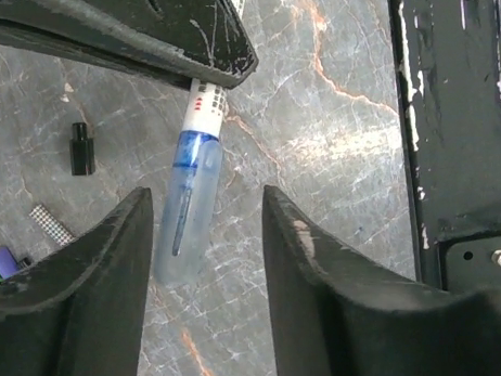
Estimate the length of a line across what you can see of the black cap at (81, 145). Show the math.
Real size ≈ 3.3 cm
Edges: (80, 122), (83, 174)
Size in pixels = √((83 - 80)² + (174 - 122)²) = 52 px
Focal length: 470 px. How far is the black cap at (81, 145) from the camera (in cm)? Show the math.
Depth = focal length × real size / size in pixels = 470 × 3.3 / 52 = 29.8 cm
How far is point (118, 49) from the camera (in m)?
0.112
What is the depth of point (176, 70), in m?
0.126
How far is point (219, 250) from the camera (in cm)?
31.9
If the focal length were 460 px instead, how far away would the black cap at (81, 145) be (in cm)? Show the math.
Depth = focal length × real size / size in pixels = 460 × 3.3 / 52 = 29.2 cm
